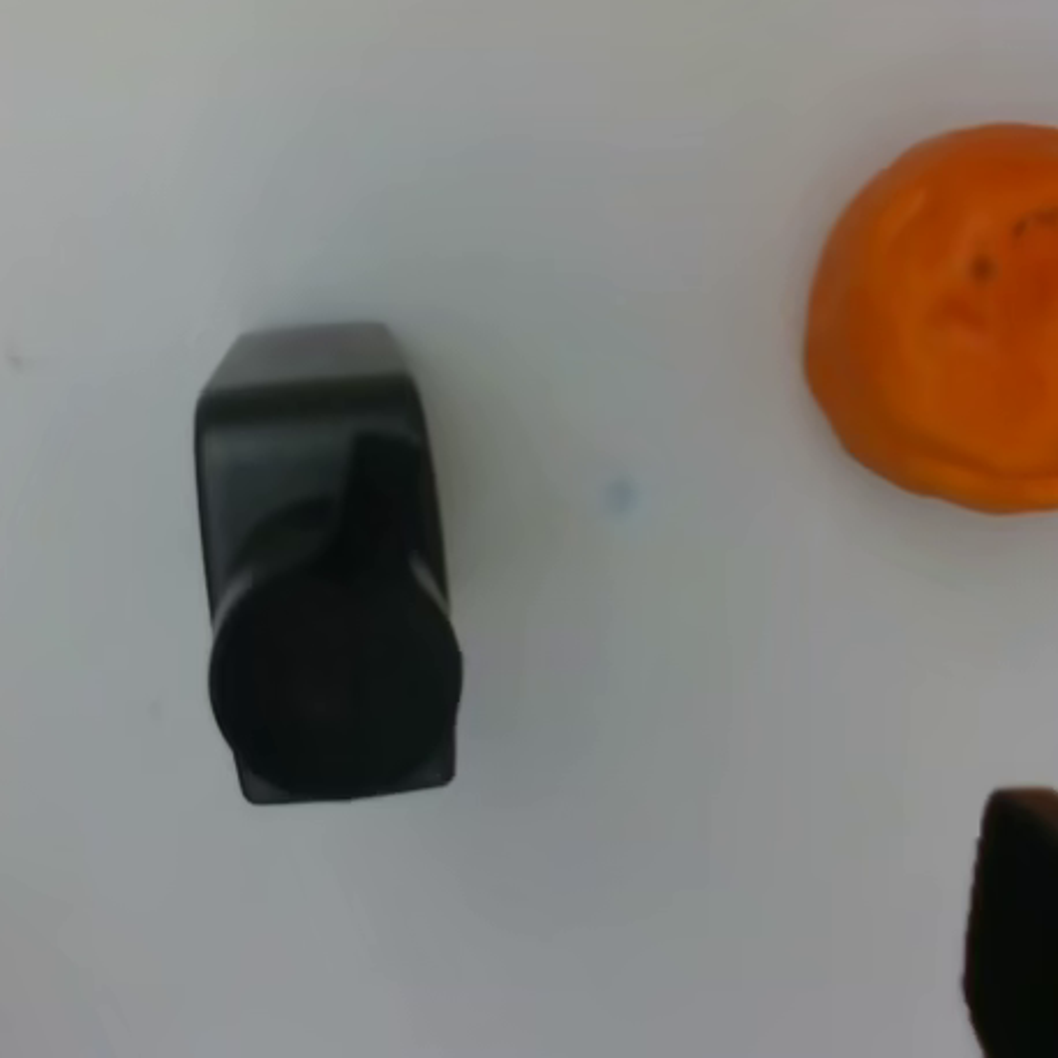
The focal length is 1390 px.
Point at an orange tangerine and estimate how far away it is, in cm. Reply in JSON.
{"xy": [971, 317], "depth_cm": 24.9}
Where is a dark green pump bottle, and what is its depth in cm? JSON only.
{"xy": [331, 576], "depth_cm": 17.4}
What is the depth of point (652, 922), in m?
0.328
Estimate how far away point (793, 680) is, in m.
0.317
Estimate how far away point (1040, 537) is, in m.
0.314
